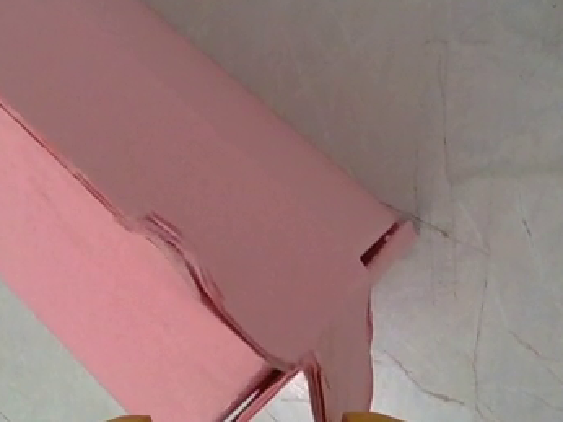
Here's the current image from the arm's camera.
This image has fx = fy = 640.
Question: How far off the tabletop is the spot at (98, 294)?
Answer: Measured up from the tabletop, the spot at (98, 294) is at 4.2 inches.

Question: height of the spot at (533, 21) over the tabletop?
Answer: The spot at (533, 21) is 0.0 inches above the tabletop.

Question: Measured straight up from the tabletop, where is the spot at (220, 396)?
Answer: Measured up from the tabletop, the spot at (220, 396) is at 4.0 inches.

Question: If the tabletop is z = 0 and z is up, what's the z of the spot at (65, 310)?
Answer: Measured up from the tabletop, the spot at (65, 310) is at 4.1 inches.

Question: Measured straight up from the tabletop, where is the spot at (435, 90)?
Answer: Measured up from the tabletop, the spot at (435, 90) is at 0.0 inches.

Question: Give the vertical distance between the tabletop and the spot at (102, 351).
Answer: Measured up from the tabletop, the spot at (102, 351) is at 4.1 inches.

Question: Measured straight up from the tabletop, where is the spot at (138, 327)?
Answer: Relative to the tabletop, the height of the spot at (138, 327) is 4.2 inches.

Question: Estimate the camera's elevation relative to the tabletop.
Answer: The camera is 8.1 inches above the tabletop.

